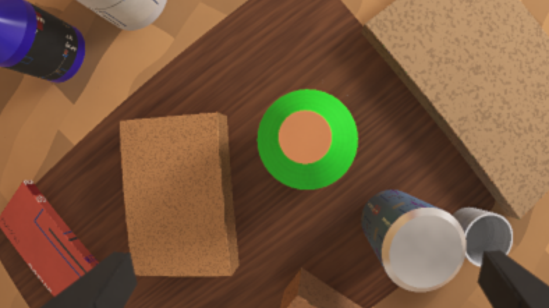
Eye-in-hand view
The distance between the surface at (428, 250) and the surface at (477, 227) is 155 millimetres.
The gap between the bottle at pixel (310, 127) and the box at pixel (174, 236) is 40 millimetres.
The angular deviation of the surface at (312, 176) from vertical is 37 deg.
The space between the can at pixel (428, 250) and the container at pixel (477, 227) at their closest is 26 millimetres.
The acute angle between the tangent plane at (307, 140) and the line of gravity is 90 deg.
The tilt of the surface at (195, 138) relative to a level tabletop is 0 deg.
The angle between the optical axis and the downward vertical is 6 deg.
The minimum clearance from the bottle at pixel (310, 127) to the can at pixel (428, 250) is 39 millimetres.
